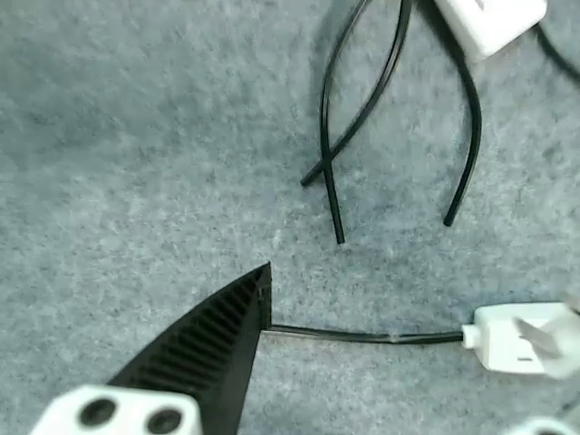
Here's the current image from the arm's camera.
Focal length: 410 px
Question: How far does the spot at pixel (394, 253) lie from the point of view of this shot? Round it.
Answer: 21 centimetres

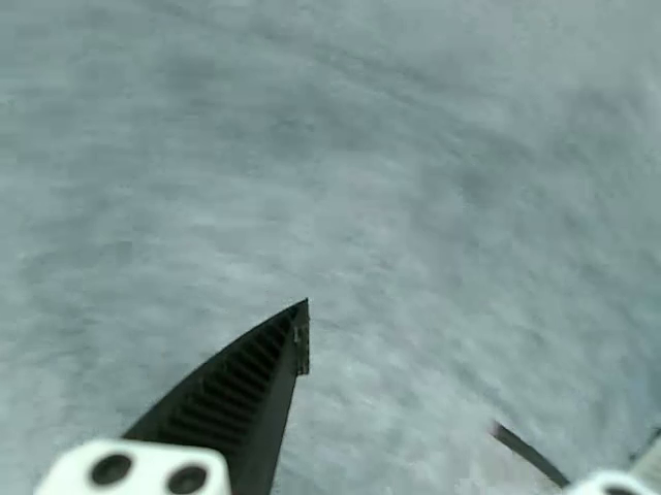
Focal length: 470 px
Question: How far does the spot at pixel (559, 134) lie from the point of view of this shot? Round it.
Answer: 16 centimetres

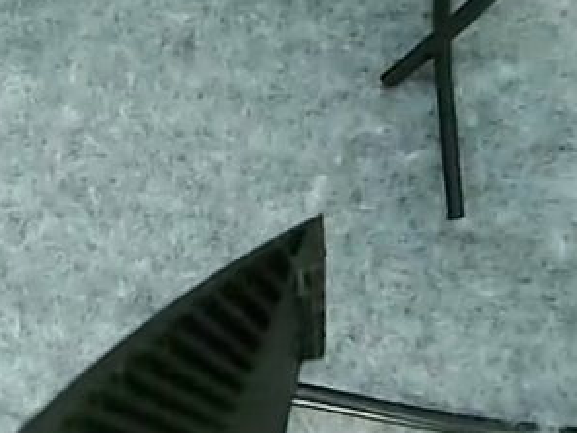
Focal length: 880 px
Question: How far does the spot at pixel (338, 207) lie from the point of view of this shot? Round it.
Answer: 21 centimetres

